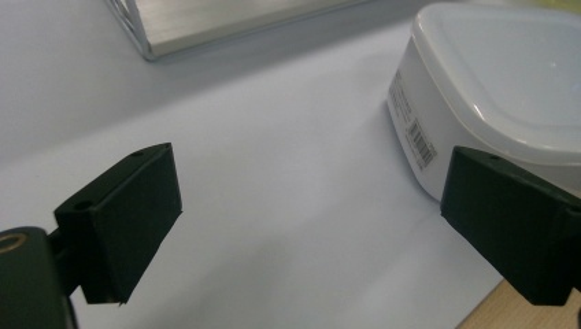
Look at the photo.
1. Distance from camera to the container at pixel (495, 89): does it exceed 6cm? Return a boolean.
True
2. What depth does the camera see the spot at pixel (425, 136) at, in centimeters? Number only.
16.4
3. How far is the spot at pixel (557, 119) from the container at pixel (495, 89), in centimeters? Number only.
2.8
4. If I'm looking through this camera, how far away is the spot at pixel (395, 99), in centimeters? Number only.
19.5
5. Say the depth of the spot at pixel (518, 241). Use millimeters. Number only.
72
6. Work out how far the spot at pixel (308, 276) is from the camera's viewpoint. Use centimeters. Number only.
13.9
